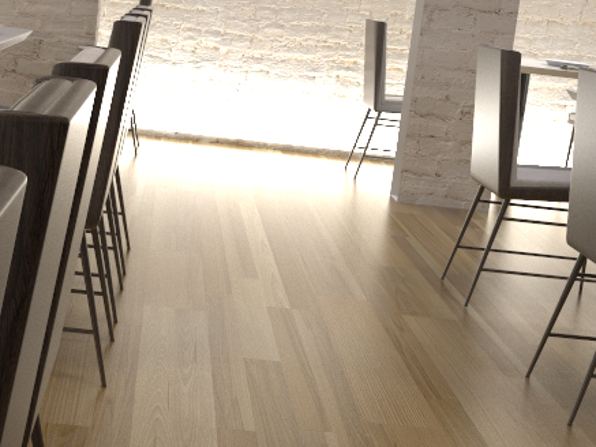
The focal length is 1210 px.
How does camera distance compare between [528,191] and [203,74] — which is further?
[203,74]

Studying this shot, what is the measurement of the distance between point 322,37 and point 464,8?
1.60 m

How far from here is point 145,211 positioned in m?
5.21

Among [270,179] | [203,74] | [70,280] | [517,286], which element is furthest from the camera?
[203,74]

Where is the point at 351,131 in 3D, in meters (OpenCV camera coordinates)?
(0.34, -0.59, 7.72)

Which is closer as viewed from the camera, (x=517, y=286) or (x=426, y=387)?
(x=426, y=387)

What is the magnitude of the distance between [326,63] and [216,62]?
70cm

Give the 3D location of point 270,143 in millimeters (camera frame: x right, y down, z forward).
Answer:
(-175, -510, 7688)

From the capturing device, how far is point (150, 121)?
7584 millimetres

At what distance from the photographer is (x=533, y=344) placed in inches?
154

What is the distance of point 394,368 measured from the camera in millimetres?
3472

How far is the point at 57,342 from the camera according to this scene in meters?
1.82

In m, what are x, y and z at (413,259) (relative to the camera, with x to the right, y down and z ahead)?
(0.47, 0.14, 4.96)

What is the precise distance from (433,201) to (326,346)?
2.84 m

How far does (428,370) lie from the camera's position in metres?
3.50

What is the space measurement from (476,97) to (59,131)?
12.1ft

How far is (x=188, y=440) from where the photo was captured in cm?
274

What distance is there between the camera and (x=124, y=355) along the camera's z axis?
327 centimetres

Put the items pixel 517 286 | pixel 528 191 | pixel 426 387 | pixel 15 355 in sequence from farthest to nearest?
pixel 517 286
pixel 528 191
pixel 426 387
pixel 15 355

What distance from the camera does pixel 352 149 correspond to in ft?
23.8

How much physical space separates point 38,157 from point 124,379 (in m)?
2.20

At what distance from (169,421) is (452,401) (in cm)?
82
